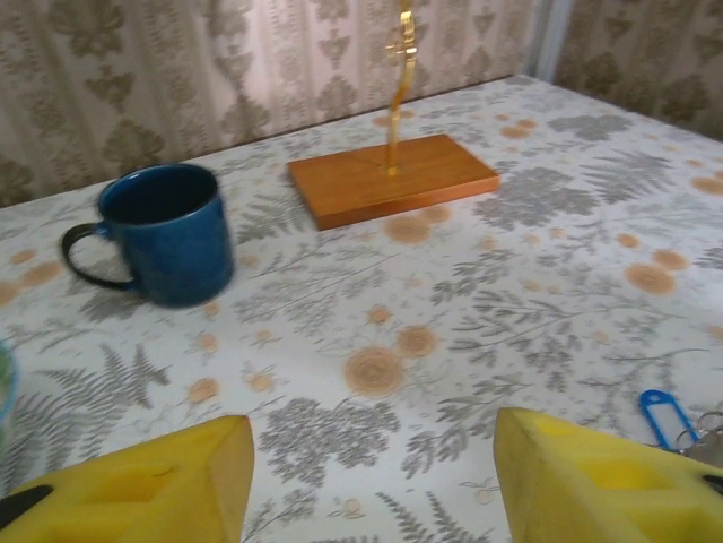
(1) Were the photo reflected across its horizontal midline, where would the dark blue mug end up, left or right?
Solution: left
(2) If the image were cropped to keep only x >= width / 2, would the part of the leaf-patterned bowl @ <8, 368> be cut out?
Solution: yes
